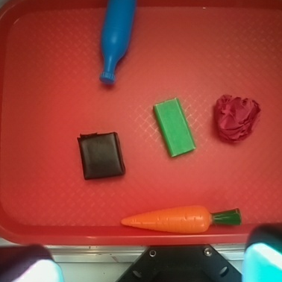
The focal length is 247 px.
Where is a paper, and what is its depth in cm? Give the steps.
Location: (236, 118)
Endpoints: (231, 141), (239, 97)
Span in the image = sqrt((239 - 231)^2 + (141 - 97)^2) = 45 px
Actual span: about 5.1 cm
Depth = focal length * actual span / span in the image = 247 * 5.1 / 45 = 28.0 cm
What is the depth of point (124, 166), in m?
0.282
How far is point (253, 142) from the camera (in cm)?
29.4
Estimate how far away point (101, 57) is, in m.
0.298
